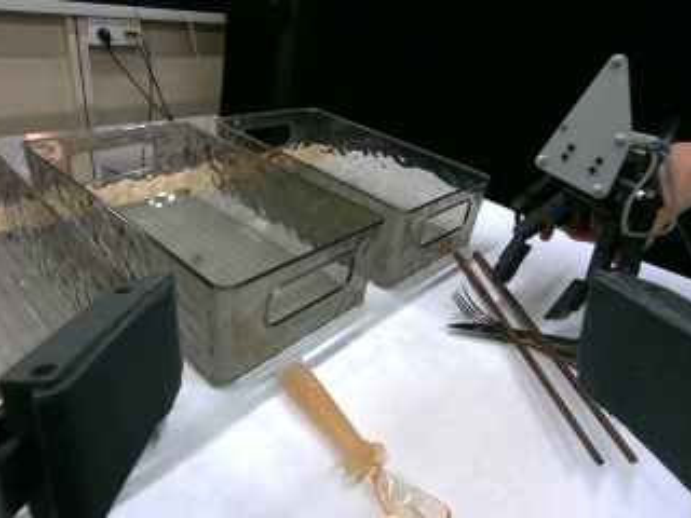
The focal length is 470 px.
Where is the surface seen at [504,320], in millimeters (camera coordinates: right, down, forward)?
(129, 50, 380)

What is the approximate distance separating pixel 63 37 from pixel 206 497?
4.788 feet

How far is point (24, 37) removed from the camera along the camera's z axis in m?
1.208

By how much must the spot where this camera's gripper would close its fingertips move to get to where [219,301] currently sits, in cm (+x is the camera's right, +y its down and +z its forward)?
(-7.7, 1.6, 13.7)

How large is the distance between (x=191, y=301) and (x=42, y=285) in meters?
0.151

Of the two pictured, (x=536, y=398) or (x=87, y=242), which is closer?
(x=87, y=242)

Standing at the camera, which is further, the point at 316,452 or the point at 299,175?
the point at 299,175

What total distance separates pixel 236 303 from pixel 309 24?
1.265 metres

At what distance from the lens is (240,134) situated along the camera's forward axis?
477 mm

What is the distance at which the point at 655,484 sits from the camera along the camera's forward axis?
274 millimetres

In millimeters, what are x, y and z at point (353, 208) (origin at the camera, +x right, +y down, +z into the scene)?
(6, -39, 364)

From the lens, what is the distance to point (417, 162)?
52.1 cm

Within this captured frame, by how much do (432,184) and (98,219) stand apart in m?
0.337

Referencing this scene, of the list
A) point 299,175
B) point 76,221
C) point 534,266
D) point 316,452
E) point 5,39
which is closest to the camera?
point 316,452

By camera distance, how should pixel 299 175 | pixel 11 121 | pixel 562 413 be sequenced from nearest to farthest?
pixel 562 413, pixel 299 175, pixel 11 121

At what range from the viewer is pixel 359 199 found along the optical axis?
38.9cm

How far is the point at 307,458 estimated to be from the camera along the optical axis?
0.253 meters

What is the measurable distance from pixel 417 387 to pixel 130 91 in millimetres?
1513

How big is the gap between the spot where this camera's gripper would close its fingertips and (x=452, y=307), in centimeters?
30.1

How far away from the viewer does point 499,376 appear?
335 mm

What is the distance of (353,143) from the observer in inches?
22.53

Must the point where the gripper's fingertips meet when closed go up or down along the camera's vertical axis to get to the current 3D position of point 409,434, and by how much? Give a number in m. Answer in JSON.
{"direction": "down", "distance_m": 0.098}

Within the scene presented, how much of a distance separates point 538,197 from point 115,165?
382mm

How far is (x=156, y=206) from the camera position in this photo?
46.8cm

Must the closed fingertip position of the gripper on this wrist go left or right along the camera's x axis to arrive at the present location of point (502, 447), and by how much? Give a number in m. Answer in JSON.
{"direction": "right", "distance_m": 0.084}

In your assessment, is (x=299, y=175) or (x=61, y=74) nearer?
(x=299, y=175)

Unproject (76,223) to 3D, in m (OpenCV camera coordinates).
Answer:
(-0.201, -0.027, 0.346)
